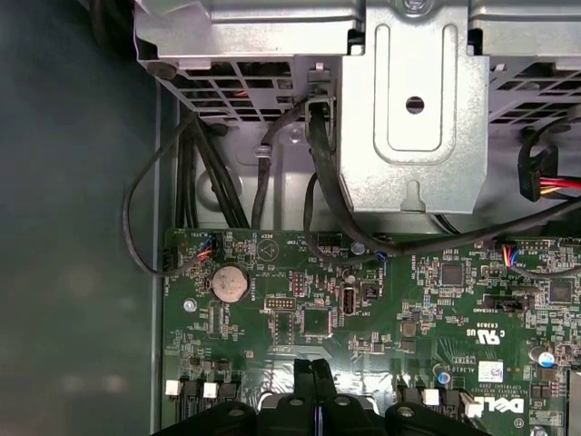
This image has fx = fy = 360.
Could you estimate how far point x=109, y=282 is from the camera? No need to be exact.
Close to 16 cm.
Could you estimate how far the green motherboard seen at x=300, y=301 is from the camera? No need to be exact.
Close to 20 cm.
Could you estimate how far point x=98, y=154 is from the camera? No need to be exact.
Close to 15 cm.
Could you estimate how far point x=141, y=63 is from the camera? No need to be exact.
Close to 13 cm.
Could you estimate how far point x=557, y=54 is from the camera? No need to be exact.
Close to 12 cm.
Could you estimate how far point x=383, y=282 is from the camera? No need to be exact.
Close to 20 cm.
